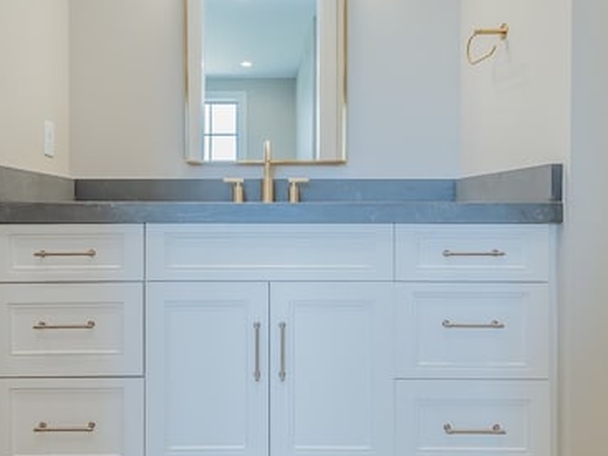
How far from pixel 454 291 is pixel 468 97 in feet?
2.75

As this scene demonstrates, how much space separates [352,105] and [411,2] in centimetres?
42

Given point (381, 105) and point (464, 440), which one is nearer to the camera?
point (464, 440)

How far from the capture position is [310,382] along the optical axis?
147 centimetres

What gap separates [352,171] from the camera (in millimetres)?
2052

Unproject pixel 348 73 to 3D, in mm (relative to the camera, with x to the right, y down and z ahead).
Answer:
(159, -561, 2034)

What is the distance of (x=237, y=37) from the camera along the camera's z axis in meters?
1.99

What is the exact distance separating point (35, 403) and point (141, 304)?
0.37 meters

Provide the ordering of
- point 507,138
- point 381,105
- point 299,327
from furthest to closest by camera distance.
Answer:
point 381,105 > point 507,138 > point 299,327

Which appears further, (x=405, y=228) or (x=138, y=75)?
(x=138, y=75)

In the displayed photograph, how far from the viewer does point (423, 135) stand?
2.06m

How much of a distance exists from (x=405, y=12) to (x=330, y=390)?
136cm

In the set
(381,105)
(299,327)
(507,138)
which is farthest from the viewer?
(381,105)

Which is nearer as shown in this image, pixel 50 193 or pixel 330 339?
pixel 330 339

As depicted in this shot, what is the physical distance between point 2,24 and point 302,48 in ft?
3.22

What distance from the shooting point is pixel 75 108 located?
6.43 ft

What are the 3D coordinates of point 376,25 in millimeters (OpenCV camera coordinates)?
(261, -733, 2031)

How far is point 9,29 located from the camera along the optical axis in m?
1.53

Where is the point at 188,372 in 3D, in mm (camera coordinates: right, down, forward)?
(-303, 374, 1443)

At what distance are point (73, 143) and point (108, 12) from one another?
49cm

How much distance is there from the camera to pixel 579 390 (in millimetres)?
1466

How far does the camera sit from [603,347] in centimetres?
147

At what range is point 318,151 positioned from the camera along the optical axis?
203cm
